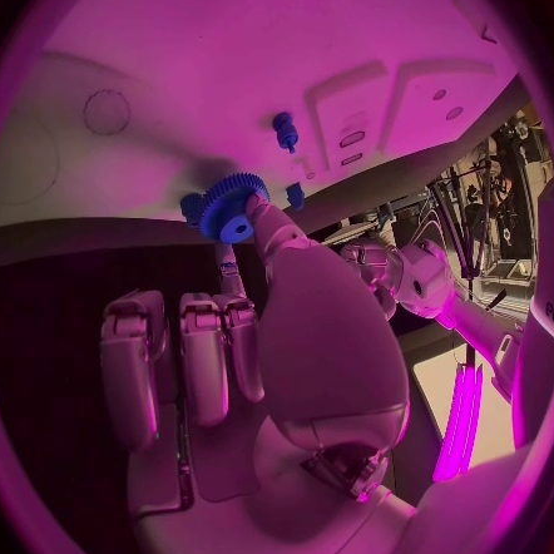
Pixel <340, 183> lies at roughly 0.245 m from the camera.
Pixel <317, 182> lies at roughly 0.212 m from the camera.
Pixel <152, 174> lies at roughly 0.088 m from the camera.
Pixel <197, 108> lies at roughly 0.064 m from the camera.
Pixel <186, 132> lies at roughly 0.074 m from the camera.
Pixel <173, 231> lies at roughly 0.196 m from the camera.
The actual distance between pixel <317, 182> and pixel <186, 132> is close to 0.178 m.
